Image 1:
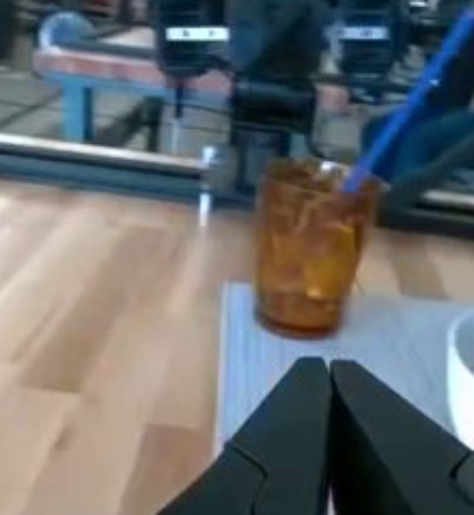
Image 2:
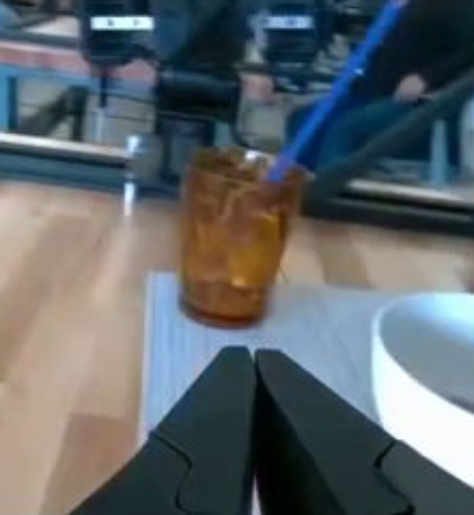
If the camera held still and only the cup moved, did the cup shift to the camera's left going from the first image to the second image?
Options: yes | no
yes
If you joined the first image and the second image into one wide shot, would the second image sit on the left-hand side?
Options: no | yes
no
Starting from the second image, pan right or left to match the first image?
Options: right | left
left
